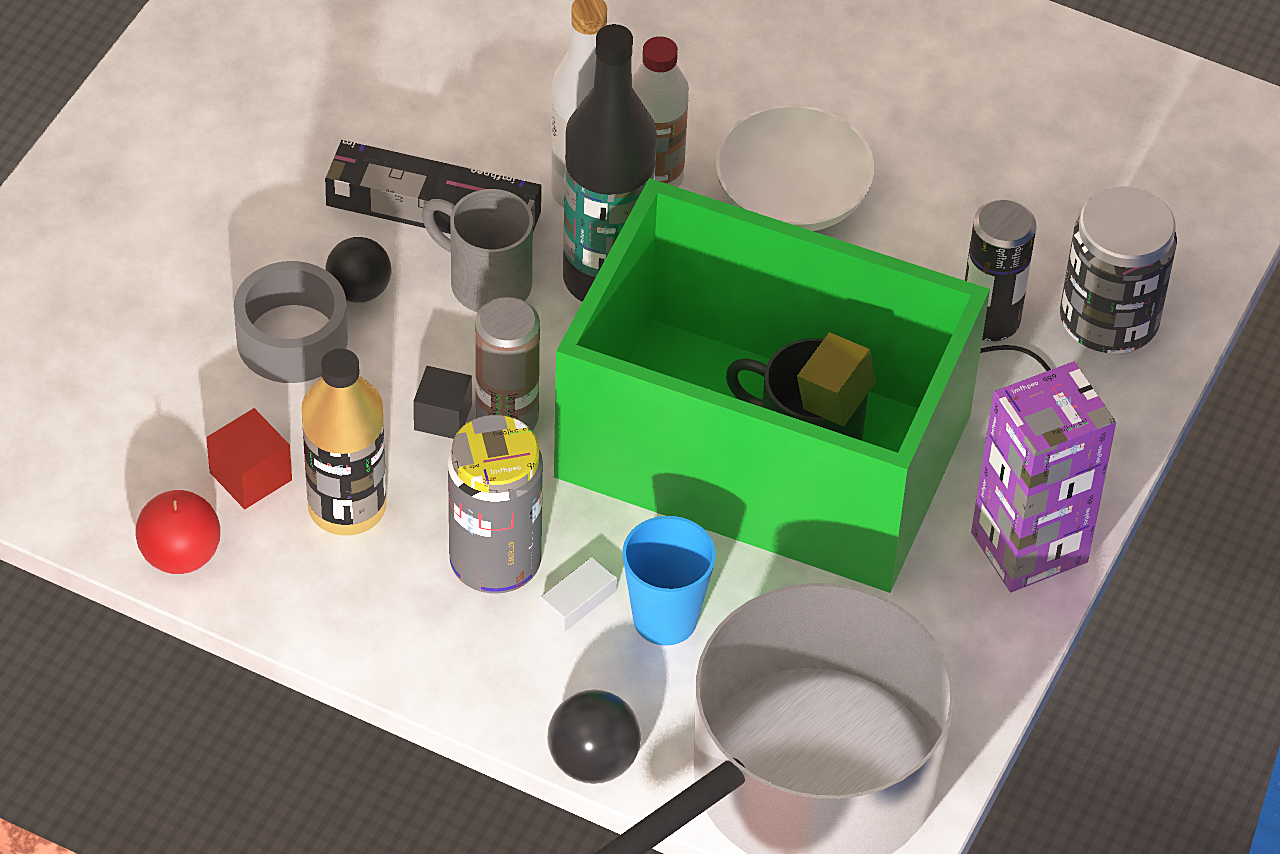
- Estimate depth: the jar at x=1118, y=270. (Unit: meters) Leave out the unit.
= 3.36
- Tell me the distance from the viewpoint to pixel x=1059, y=415. (Unit: meters) Leave out the unit.
= 3.17
- which is deeper the box at x=409, y=185 or pixel x=982, y=846
= pixel x=982, y=846
- How far is the pot at x=812, y=727 from me, looking through this camera in meters? Leave out the unit.
= 3.21
- Measure how far the pot at x=812, y=727 and the cube at x=442, y=402 are from each other. (Unit: meters) Leave out the unit.
= 0.42
- Report the depth value at the cube at x=442, y=402. (Unit: meters) Leave out the unit.
= 3.35
- What distance is pixel x=907, y=31 from the camera at in meters? Leave out the unit.
= 3.68
- Calculate the distance from the jar at x=1118, y=270 to pixel x=637, y=73. (Unit: meters) Leave out the unit.
= 0.45
